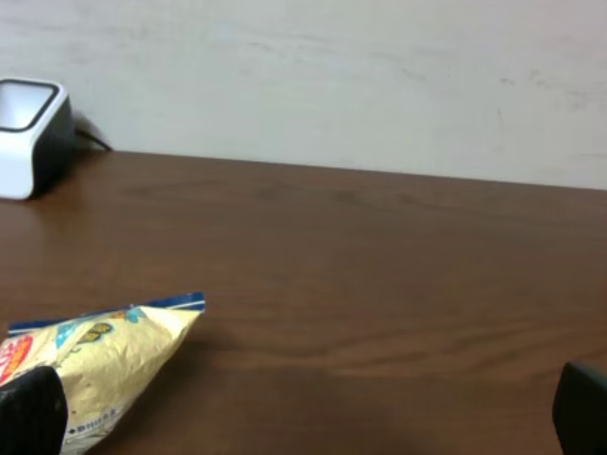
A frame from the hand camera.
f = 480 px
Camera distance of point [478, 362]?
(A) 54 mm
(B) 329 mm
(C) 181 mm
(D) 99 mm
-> B
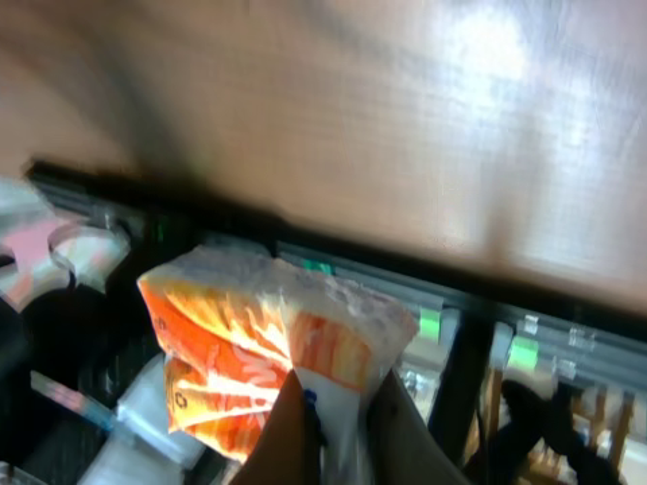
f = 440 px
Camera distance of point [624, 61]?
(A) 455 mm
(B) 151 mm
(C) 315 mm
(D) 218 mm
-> B
